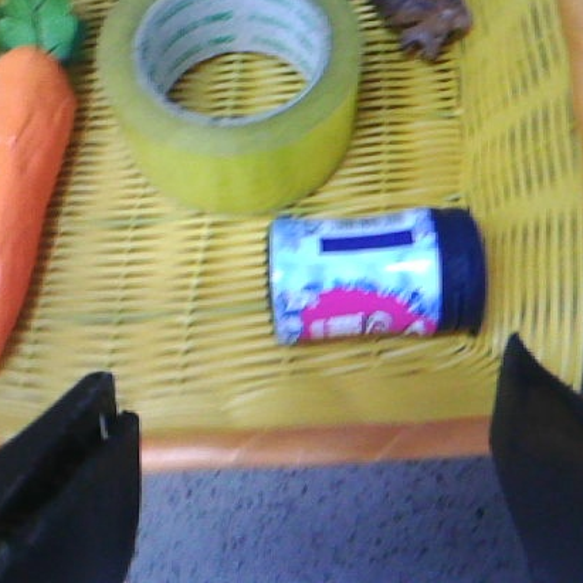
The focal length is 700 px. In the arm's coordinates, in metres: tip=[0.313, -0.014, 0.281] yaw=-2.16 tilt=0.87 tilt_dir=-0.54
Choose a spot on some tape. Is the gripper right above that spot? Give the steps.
Tape: at (207, 4)
Going straight down, the gripper lands at: (342, 529)
Error right in the image: about -0.051 m
Error up in the image: about 0.217 m
Image right, in the arm's axes = (cos(yaw), sin(yaw)) = (cos(-2.16), sin(-2.16)) = (-0.556, -0.831)
Image up, in the arm's axes = (-sin(yaw), cos(yaw)) = (0.831, -0.556)
Move = error right * image right + error up * image up = -0.051 * (-0.556, -0.831) + 0.217 * (0.831, -0.556) = (0.209, -0.078) m
Goal = tip + move = (0.313, -0.014) + (0.209, -0.078) = (0.522, -0.092) m
Distance to move = sqrt(0.209^2 + (-0.078)^2) = 0.223 m
Lined up (within 0.02 m)? 0.223 >= 0.02, so no
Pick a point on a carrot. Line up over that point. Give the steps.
Carrot: at (27, 100)
Going straight down, the gripper lands at: (342, 529)
Error right in the image: about -0.128 m
Error up in the image: about 0.167 m
Image right, in the arm's axes = (cos(yaw), sin(yaw)) = (cos(-2.16), sin(-2.16)) = (-0.556, -0.831)
Image up, in the arm's axes = (-sin(yaw), cos(yaw)) = (0.831, -0.556)
Move = error right * image right + error up * image up = -0.128 * (-0.556, -0.831) + 0.167 * (0.831, -0.556) = (0.210, 0.014) m
Goal = tip + move = (0.313, -0.014) + (0.210, 0.014) = (0.523, 0.000) m
Distance to move = sqrt(0.210^2 + 0.014^2) = 0.210 m
Lined up already (within 0.02 m)? 0.210 >= 0.02, so no
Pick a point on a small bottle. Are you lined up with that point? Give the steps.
Small bottle: at (403, 271)
Going straight down, the gripper lands at: (342, 529)
Error right in the image: about 0.026 m
Error up in the image: about 0.078 m
Image right, in the arm's axes = (cos(yaw), sin(yaw)) = (cos(-2.16), sin(-2.16)) = (-0.556, -0.831)
Image up, in the arm's axes = (-sin(yaw), cos(yaw)) = (0.831, -0.556)
Move = error right * image right + error up * image up = 0.026 * (-0.556, -0.831) + 0.078 * (0.831, -0.556) = (0.050, -0.065) m
Goal = tip + move = (0.313, -0.014) + (0.050, -0.065) = (0.363, -0.079) m
Distance to move = sqrt(0.050^2 + (-0.065)^2) = 0.082 m
Lined up (within 0.02 m)? 0.082 >= 0.02, so no
